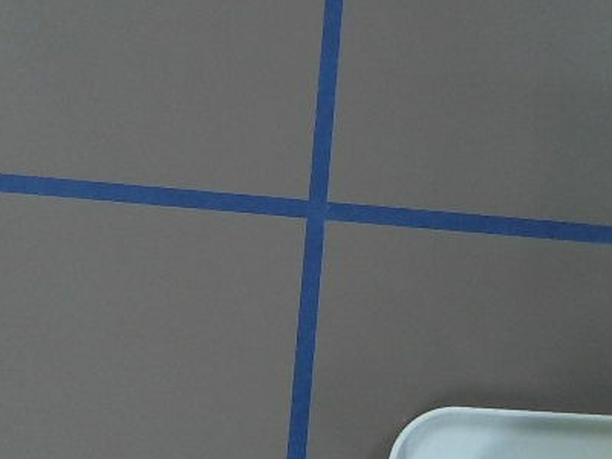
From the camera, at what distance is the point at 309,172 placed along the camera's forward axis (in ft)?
1.269

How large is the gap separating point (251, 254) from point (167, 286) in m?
0.048

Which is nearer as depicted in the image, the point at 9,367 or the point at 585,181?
the point at 9,367

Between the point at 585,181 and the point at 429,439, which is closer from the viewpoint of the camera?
the point at 429,439

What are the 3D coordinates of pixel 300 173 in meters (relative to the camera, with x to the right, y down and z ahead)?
(-0.003, -0.030, 0.386)

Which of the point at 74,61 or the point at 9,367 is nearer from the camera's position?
the point at 9,367

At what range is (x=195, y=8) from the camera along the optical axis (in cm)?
39.5

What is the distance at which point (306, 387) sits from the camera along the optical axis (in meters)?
0.370

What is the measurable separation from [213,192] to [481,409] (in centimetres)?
17.9

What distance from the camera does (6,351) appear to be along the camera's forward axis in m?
0.364

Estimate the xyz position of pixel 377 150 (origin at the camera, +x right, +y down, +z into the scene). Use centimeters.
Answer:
(3.8, -4.2, 39.1)

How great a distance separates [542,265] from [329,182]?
0.401 feet

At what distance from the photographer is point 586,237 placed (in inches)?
15.40

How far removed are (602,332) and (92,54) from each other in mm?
312

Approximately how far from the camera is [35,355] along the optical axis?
0.364 meters

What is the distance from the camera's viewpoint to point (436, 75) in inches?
15.68

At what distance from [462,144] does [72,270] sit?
220mm

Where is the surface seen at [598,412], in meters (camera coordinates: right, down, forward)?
(0.154, 0.097, 0.378)

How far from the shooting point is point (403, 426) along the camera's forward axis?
37.0cm

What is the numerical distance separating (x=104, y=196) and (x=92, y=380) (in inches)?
3.84

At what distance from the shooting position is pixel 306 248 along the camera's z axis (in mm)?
381
